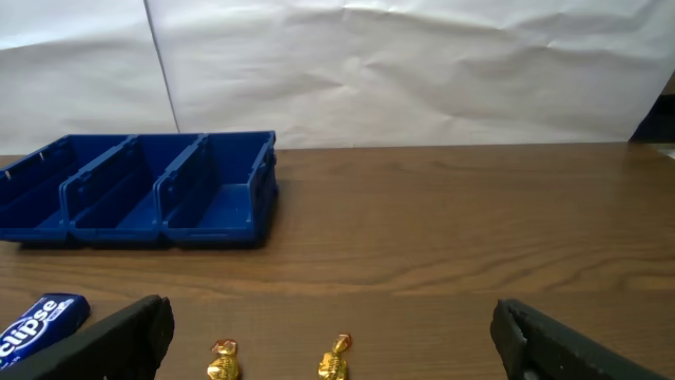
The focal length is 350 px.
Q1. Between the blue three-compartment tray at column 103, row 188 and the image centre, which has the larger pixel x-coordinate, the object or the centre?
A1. the centre

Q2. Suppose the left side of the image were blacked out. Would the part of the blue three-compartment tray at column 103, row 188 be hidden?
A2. yes

